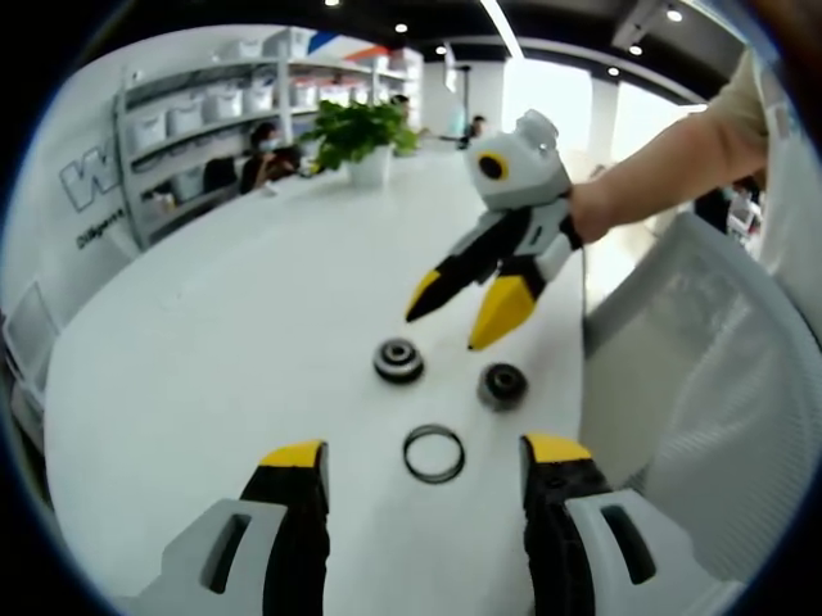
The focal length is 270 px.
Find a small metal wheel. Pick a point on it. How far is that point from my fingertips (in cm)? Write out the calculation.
Where the fingertips would meet: at (426, 443), depth ≈ 11.6 cm
Small metal wheel: at (398, 359), depth ≈ 22.5 cm
Forward = object depth − fingertip depth = 22.5 − 11.6 = 10.9 cm
Right of the fingertips ≈ -2.0 cm
Down from the fingertips ≈ -2.2 cm
Total distance = √(forward² + right² + down²) = √(10.9² + (-2.0)² + (-2.2)²) = 11.3 cm
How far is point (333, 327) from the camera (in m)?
0.286
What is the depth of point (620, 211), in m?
0.194
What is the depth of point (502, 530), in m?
0.134
